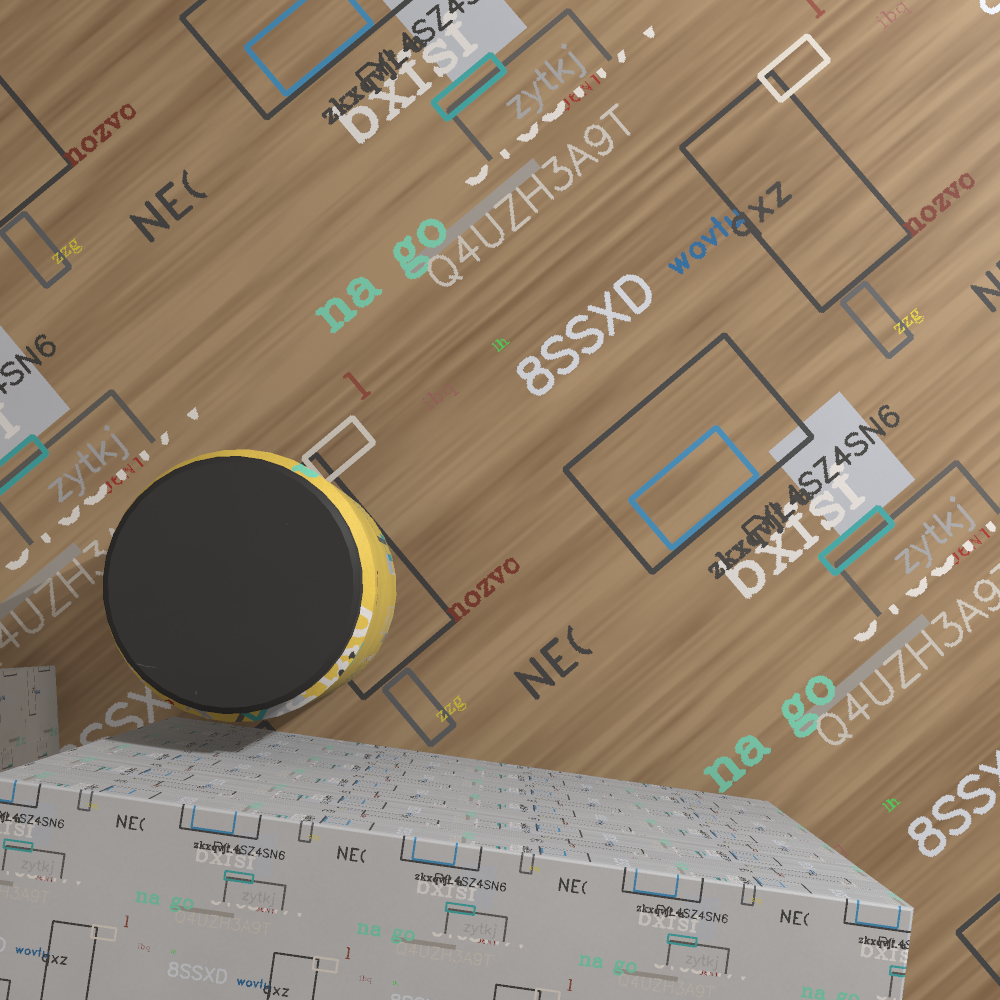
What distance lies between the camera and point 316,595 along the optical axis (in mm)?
623

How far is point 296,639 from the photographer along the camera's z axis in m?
0.622

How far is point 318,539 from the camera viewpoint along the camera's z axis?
624 mm

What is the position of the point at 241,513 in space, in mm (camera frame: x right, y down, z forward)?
(-79, 4, 624)

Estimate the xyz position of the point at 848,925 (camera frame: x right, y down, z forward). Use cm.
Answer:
(8.4, 10.2, 49.2)

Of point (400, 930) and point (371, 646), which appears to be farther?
point (371, 646)

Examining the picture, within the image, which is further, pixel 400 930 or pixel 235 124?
pixel 235 124

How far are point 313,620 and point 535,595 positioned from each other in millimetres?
165

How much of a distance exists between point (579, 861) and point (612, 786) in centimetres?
24.0

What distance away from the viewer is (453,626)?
0.772 m

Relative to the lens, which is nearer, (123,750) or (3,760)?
(123,750)

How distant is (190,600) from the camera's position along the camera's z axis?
2.044 ft

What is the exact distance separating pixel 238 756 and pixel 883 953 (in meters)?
0.231

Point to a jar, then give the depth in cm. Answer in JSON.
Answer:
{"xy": [246, 586], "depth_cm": 62.3}

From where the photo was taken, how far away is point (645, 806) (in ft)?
2.195

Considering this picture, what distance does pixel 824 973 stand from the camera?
0.491m

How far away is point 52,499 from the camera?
2.542 ft

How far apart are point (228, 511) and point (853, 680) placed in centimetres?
26.8
